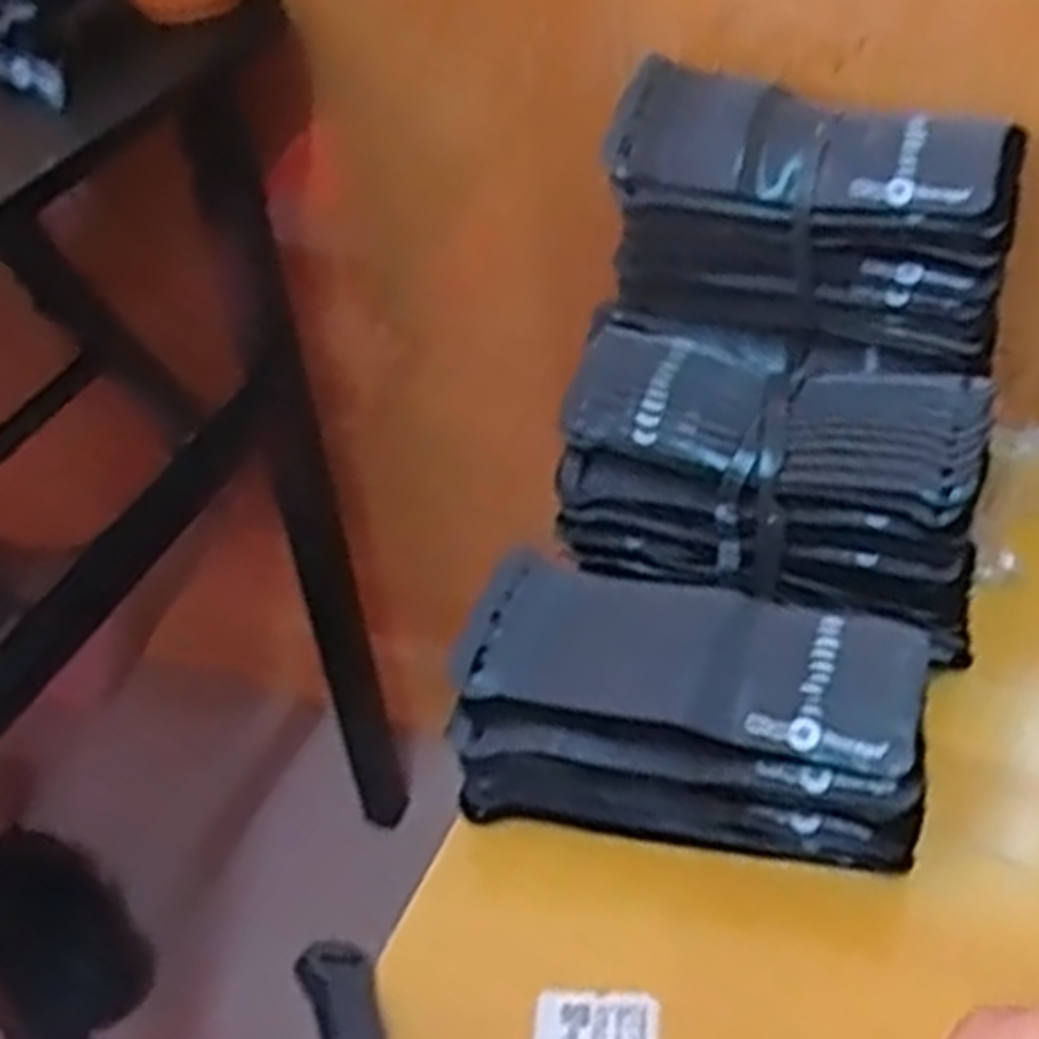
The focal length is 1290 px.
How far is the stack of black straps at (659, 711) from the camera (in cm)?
57.8
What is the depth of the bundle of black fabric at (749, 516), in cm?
66.8
